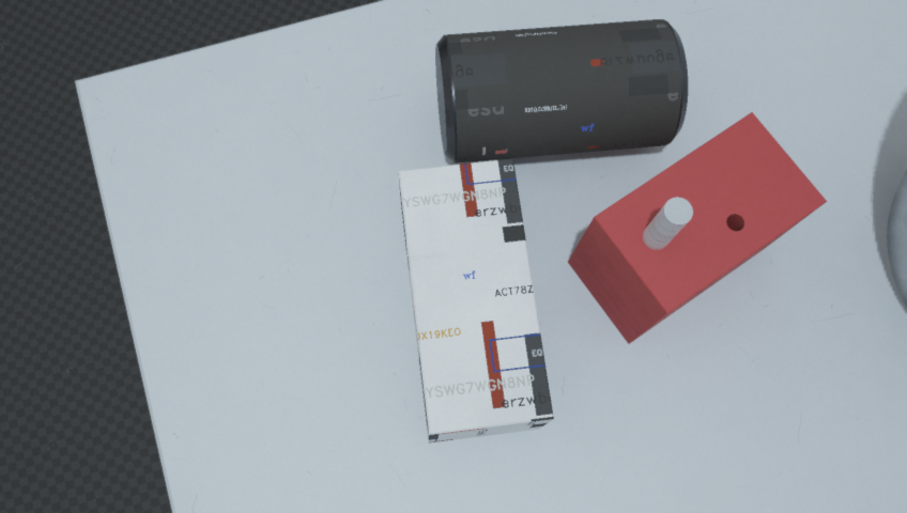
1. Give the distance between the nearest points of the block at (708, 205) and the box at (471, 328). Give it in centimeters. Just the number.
2.9
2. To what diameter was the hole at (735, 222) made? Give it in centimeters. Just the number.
0.8
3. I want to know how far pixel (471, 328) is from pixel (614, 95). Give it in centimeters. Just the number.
13.6
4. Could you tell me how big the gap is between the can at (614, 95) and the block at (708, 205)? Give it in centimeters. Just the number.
1.8
